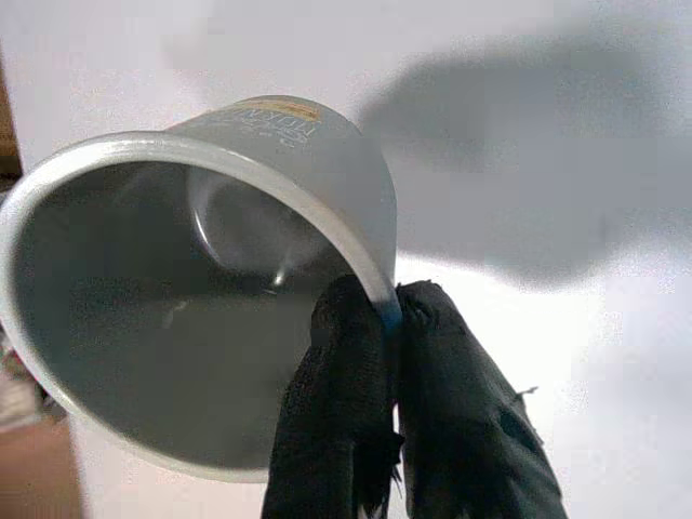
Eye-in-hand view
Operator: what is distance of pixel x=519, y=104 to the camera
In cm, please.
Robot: Roughly 17.5 cm
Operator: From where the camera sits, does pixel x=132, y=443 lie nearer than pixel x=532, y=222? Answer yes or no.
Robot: Yes
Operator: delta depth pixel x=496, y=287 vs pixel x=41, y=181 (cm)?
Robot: Roughly 11.6 cm
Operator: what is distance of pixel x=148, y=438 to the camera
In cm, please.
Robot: Roughly 9.8 cm
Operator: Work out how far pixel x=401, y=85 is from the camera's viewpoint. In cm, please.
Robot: Roughly 19.6 cm
